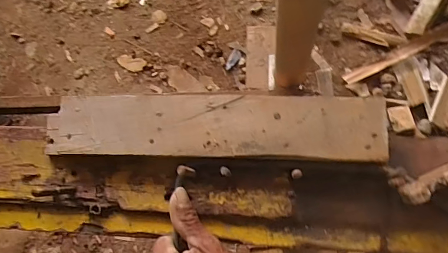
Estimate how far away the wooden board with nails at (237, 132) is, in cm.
37.7
